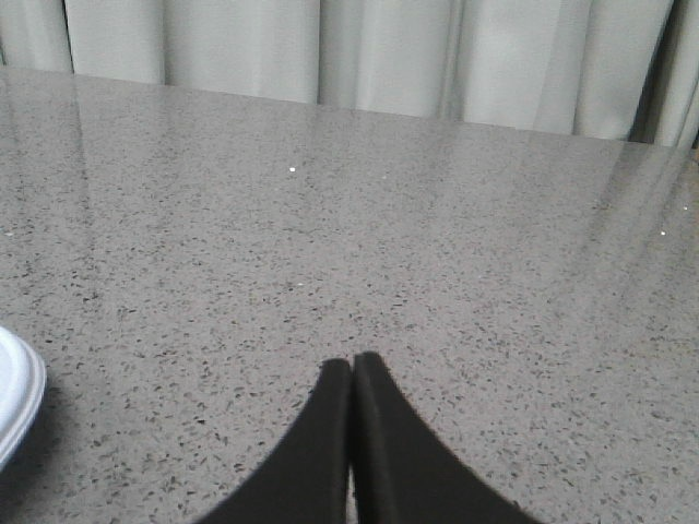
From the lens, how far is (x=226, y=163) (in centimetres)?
41.0

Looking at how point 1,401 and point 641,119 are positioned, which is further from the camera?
point 641,119

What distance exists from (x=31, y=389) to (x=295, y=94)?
475 mm

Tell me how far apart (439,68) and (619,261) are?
0.322 meters

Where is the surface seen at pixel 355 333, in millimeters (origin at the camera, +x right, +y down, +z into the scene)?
(1, 38, 247)

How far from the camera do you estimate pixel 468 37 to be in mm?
574

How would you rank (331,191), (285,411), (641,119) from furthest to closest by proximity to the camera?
(641,119) > (331,191) > (285,411)

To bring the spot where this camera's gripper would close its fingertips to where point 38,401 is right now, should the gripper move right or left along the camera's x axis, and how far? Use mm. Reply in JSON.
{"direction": "left", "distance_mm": 99}

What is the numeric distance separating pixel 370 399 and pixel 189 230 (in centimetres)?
24.3

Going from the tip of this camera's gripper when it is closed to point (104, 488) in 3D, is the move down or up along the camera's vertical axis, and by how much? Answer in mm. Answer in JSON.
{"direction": "down", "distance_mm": 42}

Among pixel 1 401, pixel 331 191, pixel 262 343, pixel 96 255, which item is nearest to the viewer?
pixel 1 401

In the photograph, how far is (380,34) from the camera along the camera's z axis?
0.558 meters

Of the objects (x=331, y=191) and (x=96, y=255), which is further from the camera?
(x=331, y=191)

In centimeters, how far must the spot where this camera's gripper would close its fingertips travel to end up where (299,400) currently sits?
9.6

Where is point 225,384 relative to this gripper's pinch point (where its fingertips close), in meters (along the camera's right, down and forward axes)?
(-0.051, 0.021, 0.093)

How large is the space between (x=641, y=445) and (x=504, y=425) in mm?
53

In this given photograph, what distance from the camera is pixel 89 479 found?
0.168 m

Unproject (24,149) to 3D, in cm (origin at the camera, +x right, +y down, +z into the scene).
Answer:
(-23.6, -7.3, 38.7)

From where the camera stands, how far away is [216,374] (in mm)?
214

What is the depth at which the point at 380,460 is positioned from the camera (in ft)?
0.245

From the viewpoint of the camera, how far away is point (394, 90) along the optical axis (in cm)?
58.7

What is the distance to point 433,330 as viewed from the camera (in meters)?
0.256

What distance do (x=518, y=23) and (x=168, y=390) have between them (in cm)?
51.6

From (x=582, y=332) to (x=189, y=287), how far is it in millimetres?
197

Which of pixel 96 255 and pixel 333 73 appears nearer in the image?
pixel 96 255

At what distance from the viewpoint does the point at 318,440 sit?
0.264 ft

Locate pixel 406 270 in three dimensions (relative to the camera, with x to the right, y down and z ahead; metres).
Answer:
(0.030, 0.011, 0.303)
